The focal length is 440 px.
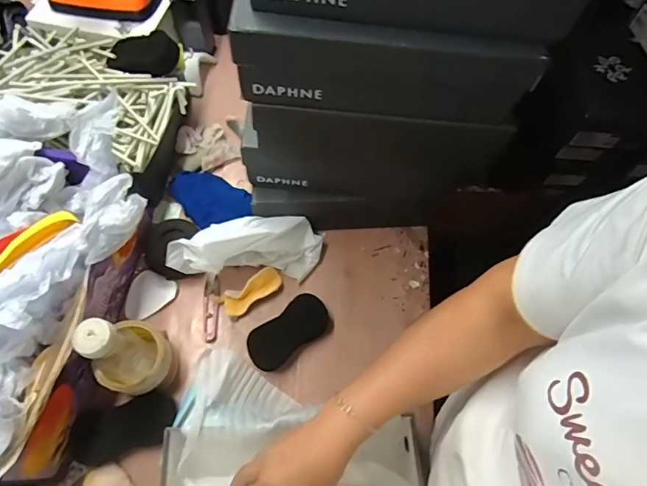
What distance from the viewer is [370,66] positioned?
16.77 inches

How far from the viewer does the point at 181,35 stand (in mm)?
823

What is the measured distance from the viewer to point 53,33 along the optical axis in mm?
750

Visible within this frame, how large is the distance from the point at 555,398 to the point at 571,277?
0.084 m

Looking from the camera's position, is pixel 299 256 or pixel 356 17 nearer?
pixel 356 17

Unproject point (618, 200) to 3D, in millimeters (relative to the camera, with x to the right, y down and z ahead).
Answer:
(193, -28, 287)

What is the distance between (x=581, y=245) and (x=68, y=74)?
2.434 feet

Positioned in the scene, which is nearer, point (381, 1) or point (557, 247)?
point (557, 247)

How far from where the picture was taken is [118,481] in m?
0.545

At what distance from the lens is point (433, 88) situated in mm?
447

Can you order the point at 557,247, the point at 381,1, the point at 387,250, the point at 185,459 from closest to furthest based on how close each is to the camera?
the point at 557,247, the point at 381,1, the point at 185,459, the point at 387,250

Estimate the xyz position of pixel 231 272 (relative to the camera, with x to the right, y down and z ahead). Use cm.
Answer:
(-14.5, 4.7, 69.1)

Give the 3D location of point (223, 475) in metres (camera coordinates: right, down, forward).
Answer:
(-0.122, 0.283, 0.536)

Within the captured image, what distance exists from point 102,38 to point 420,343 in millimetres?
716

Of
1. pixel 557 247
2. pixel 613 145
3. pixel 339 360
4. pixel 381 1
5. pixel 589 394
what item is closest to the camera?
pixel 589 394

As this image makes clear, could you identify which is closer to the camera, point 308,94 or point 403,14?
point 403,14

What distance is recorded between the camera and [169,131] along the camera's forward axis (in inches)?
29.50

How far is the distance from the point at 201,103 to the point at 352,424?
66.4 cm

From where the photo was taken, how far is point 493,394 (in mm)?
402

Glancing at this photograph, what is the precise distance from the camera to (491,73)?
42.2cm

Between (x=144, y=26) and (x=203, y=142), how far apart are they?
21.6 cm

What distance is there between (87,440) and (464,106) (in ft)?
1.988

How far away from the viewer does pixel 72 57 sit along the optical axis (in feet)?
2.283
